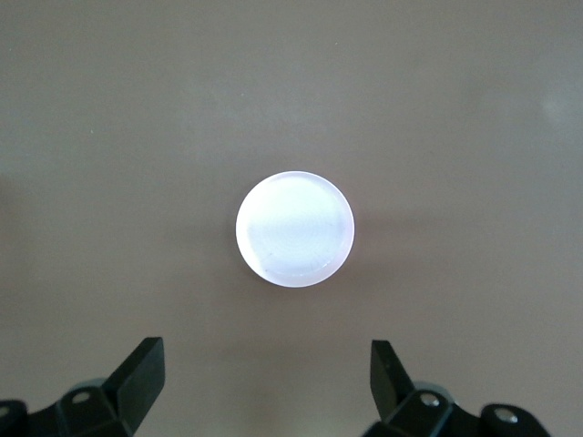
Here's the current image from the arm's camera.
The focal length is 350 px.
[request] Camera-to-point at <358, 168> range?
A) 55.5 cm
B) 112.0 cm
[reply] A
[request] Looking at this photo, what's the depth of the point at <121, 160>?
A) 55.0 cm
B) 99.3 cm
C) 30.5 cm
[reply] A
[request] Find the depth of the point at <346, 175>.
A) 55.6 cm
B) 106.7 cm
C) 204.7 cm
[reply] A
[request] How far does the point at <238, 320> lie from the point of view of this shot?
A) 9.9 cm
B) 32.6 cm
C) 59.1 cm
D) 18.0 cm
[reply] C
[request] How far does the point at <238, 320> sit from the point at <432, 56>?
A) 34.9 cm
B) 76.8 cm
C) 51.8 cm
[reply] C
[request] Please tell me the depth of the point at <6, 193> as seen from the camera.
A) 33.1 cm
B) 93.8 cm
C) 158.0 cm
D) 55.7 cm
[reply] D
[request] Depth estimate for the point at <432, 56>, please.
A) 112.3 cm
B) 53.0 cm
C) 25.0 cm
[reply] B
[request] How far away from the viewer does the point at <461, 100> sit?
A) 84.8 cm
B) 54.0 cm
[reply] B
